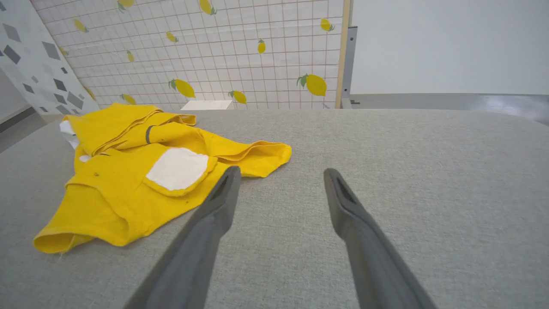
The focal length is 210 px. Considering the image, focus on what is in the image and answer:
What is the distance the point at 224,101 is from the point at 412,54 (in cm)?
81.5

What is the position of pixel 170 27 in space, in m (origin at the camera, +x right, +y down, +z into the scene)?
(-0.396, -0.480, 0.784)

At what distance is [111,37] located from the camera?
84.5 cm

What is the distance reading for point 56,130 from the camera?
0.44 m

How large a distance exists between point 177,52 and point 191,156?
78.0 centimetres

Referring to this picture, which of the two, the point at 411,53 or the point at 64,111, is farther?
the point at 64,111

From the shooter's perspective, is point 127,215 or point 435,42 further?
point 435,42

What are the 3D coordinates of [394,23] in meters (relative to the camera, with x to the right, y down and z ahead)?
(0.459, -0.507, 0.799)

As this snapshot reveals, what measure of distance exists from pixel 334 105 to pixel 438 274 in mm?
783

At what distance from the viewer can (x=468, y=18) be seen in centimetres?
74.3

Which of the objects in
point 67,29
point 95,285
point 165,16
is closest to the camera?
point 95,285

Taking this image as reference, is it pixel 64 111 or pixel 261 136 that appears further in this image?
pixel 64 111

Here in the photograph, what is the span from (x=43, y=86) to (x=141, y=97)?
2.043 ft

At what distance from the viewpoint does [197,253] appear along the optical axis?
2.49 inches

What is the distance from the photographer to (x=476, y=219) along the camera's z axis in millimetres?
192

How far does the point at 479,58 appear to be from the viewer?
0.82 meters

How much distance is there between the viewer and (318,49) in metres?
0.75

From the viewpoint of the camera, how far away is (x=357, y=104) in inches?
40.95

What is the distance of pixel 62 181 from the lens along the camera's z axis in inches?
11.37

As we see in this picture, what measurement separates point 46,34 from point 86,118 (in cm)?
100.3

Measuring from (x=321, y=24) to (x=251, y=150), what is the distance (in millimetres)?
633

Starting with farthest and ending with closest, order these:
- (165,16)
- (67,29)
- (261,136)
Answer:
(67,29)
(165,16)
(261,136)

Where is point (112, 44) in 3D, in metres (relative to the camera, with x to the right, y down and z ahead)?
(-0.692, -0.468, 0.867)
